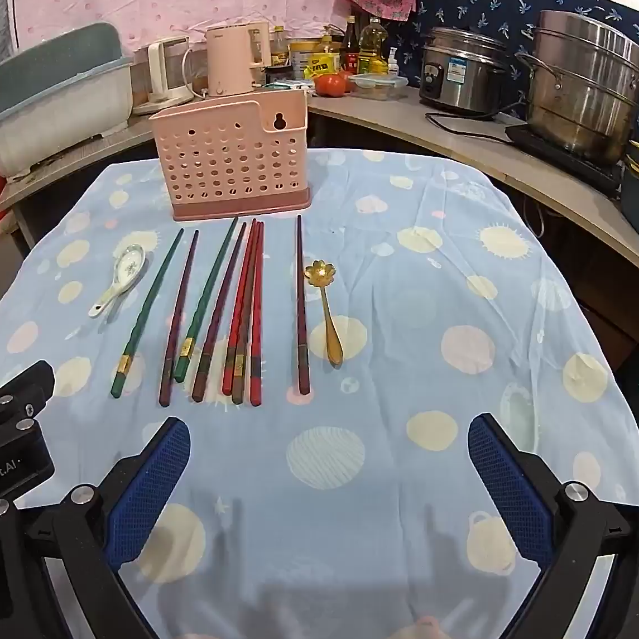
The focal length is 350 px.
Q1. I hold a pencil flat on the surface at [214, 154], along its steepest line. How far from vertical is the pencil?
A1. approximately 2 deg

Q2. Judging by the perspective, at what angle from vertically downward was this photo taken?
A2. approximately 43 deg

